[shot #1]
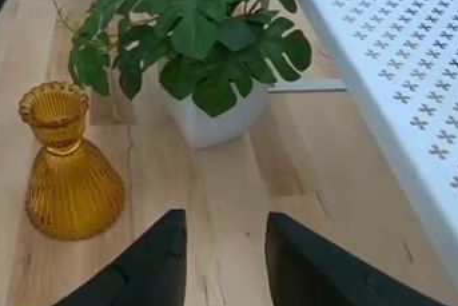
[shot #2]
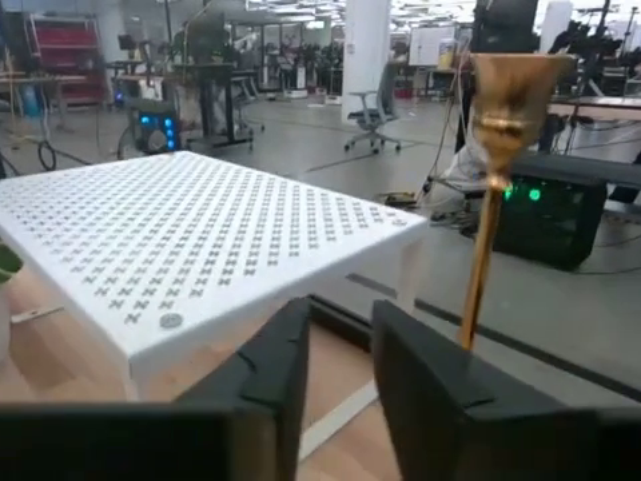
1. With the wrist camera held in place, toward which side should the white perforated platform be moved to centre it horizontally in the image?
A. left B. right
B
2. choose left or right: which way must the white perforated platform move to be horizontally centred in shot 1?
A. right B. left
B
